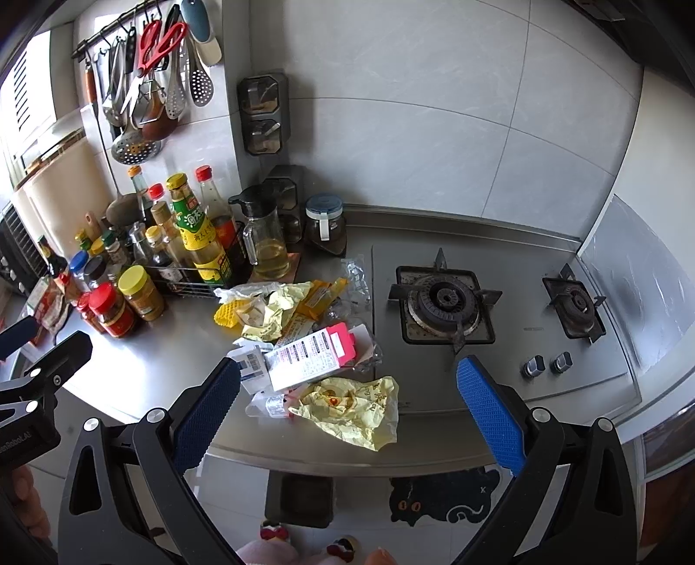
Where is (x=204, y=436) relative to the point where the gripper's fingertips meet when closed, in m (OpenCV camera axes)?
(-0.052, 0.018, -0.054)

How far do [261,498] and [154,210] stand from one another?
44.62 inches

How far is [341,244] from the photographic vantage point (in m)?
0.628

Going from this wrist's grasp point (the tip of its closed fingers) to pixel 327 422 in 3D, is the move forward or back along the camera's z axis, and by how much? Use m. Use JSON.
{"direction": "forward", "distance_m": 0.198}

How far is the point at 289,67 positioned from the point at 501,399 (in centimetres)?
62.2

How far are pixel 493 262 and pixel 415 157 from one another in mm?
332

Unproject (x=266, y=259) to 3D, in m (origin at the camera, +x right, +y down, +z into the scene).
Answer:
(-0.160, -0.053, 0.518)

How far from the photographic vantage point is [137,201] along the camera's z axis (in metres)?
0.462

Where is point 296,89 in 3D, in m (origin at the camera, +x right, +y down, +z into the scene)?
(-0.107, -0.419, 0.450)

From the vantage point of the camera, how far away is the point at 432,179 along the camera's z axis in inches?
23.93

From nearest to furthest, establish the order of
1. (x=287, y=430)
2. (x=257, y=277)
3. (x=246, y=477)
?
1. (x=287, y=430)
2. (x=257, y=277)
3. (x=246, y=477)

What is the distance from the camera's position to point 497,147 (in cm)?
51.5

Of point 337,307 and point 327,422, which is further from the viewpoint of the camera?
point 337,307

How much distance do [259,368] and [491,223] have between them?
0.689m

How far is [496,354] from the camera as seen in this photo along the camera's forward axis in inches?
17.48

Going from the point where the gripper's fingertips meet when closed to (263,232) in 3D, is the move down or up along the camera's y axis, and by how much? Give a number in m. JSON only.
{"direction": "up", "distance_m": 0.134}

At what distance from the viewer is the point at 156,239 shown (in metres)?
0.418

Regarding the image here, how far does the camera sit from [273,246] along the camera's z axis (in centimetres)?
50.3

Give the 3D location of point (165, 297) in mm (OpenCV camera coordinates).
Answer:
(-420, 27, 518)

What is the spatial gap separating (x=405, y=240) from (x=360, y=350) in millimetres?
370

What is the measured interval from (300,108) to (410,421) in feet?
2.112

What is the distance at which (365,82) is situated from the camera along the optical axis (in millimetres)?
439

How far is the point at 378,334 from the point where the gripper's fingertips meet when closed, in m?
0.352

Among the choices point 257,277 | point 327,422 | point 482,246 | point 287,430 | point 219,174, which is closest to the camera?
point 327,422

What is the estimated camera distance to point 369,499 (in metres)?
0.855

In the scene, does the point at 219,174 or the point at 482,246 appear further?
the point at 482,246
